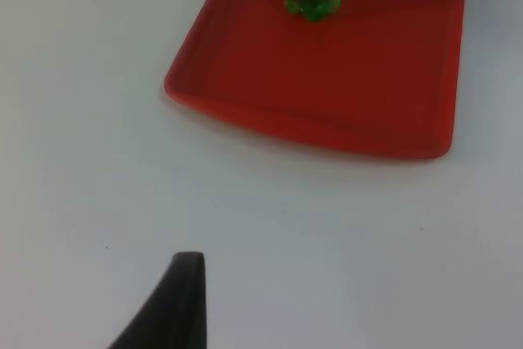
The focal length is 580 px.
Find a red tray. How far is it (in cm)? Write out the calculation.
Pixel: (361, 79)
Opposite edges: (204, 6), (459, 40)
Size in the image = √((459 - 204)² + (40 - 6)²) = 257 px
True size ≈ 25.7 cm
Depth = focal length × true size / size in the image = 580 × 25.7 / 257 = 58.0 cm
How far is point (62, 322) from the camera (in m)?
0.406
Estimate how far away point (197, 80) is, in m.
0.547
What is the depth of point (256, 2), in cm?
62.6
